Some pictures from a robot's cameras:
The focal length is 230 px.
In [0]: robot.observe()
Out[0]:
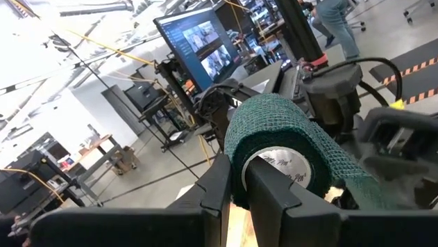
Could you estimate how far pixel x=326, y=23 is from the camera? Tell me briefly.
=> I'd say 2.76 metres.
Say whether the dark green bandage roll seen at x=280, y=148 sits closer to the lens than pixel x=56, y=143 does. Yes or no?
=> yes
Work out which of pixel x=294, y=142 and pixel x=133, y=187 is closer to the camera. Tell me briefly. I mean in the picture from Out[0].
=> Pixel x=294, y=142 is nearer the lens.
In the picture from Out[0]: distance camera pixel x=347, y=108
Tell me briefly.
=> Looks like 0.29 metres.
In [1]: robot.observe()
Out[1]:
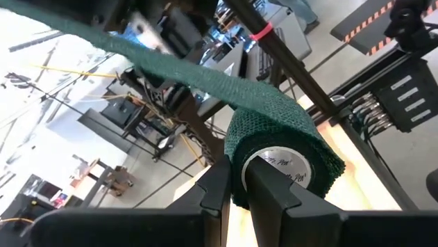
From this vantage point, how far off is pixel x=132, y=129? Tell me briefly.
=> Maybe 4.09 metres.
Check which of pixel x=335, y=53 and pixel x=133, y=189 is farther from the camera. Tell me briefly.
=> Pixel x=133, y=189 lies farther out.
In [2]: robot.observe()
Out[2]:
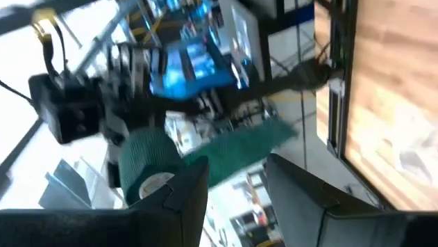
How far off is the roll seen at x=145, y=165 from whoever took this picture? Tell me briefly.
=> 0.17 metres, roughly.
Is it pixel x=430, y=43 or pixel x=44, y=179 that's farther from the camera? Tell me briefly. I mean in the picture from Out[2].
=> Pixel x=44, y=179 is deeper.
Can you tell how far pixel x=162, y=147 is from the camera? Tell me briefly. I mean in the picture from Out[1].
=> It's roughly 4.46 metres from the lens.
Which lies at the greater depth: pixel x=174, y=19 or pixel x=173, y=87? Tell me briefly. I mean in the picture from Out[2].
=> The more distant is pixel x=174, y=19.
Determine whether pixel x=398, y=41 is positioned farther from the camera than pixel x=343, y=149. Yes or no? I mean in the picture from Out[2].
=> no
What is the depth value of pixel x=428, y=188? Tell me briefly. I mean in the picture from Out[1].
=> About 0.53 metres.
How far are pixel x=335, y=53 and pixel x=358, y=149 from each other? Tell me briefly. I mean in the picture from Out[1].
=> I get 2.26 metres.
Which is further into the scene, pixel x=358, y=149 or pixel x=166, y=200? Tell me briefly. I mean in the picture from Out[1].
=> It's pixel x=166, y=200.
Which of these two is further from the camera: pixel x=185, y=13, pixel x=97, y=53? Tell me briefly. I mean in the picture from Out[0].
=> I'd go with pixel x=97, y=53.
